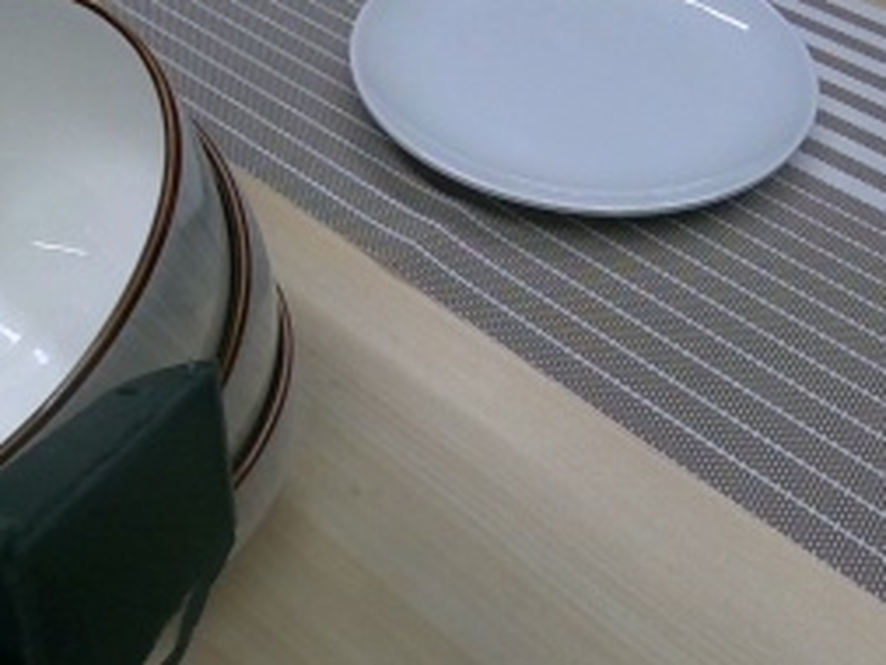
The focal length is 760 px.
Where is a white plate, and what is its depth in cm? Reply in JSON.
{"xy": [583, 68], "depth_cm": 34.2}
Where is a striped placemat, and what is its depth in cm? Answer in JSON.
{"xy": [758, 323], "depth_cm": 26.8}
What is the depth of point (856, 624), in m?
0.208
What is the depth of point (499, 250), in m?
0.281
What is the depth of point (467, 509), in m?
0.221
